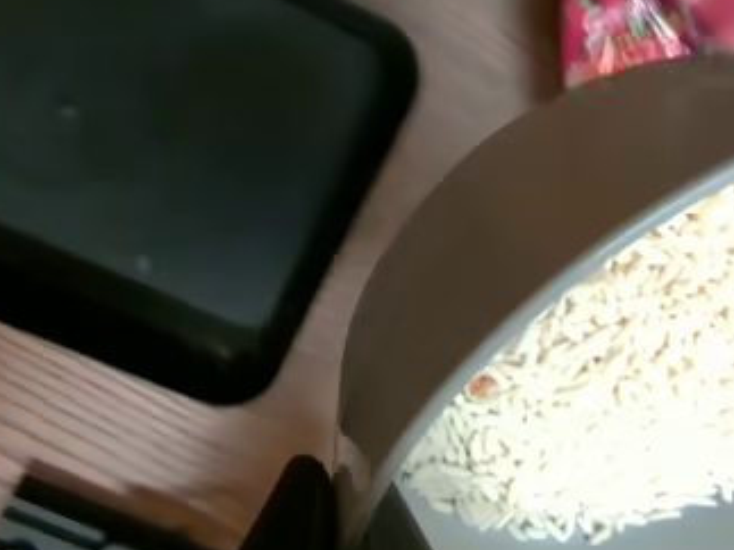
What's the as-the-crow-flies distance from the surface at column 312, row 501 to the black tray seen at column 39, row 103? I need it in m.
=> 0.300 m.
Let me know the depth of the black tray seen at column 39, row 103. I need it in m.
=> 0.323 m.
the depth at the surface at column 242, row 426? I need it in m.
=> 0.387 m.
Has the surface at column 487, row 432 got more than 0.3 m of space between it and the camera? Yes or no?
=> No.
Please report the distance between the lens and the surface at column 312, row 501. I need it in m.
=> 0.080 m.
